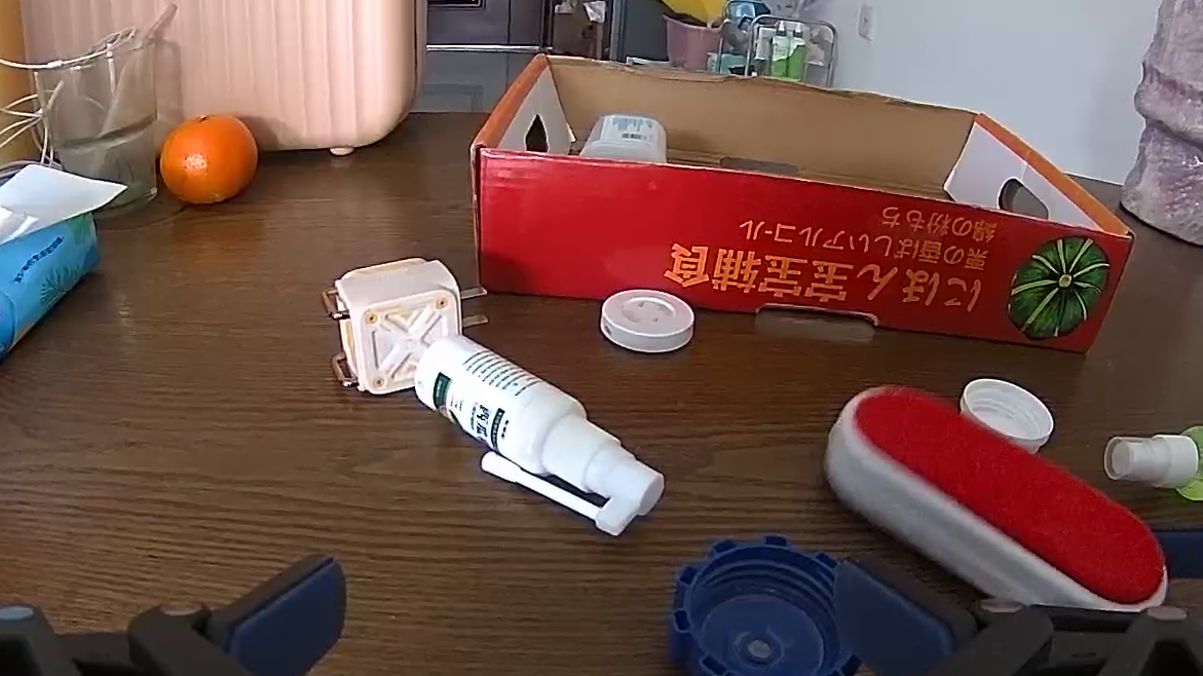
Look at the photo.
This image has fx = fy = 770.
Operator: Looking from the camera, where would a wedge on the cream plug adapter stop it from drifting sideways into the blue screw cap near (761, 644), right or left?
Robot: right
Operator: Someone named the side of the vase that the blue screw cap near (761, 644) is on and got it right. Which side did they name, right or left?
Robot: left
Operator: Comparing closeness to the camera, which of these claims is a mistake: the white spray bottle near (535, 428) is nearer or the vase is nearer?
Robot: the vase is nearer
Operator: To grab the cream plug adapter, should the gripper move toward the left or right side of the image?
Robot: left
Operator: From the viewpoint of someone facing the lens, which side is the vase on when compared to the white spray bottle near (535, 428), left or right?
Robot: left
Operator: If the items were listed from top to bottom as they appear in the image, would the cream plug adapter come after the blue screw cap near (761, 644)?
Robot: no
